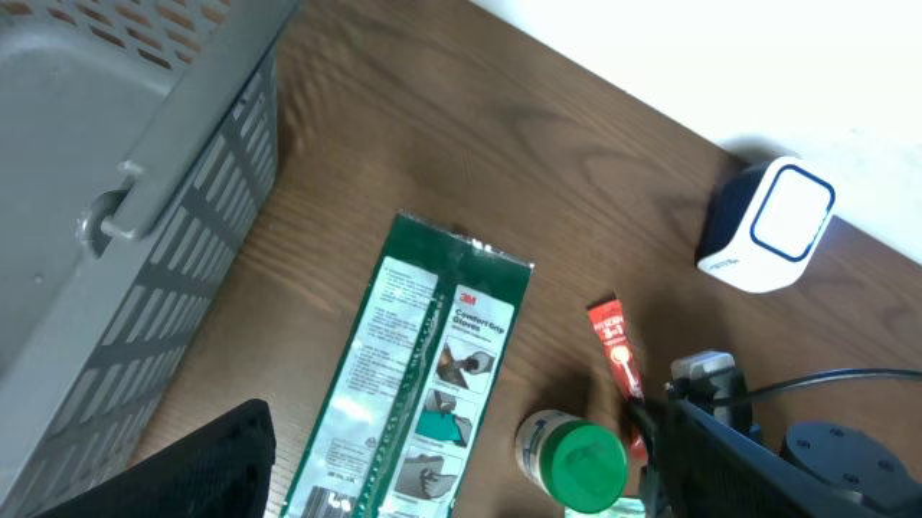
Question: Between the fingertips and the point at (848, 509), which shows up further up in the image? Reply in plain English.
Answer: The fingertips are further up in the image.

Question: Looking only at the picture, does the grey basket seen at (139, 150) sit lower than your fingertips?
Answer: No.

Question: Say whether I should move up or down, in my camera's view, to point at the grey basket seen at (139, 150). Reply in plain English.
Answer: In the camera picture, the jaws need to travel toward the grey basket by going up.

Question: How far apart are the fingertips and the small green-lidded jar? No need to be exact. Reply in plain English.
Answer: The small green-lidded jar is located 12 inches from the end effector's fingertips.

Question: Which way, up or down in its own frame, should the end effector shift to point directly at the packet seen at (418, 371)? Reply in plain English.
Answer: In the gripper frame, pointing straight at the packet seen at (418, 371) requires the gripper to move down.

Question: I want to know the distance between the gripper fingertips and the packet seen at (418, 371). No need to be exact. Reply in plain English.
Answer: Distance from the fingertips to the packet seen at (418, 371): 13 inches.

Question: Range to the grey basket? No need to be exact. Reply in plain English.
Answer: The depth at the grey basket is 5 inches.

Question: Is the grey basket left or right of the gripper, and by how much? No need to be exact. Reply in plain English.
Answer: Relative to the jaws, the side-to-side position of the grey basket is 4 inches left.

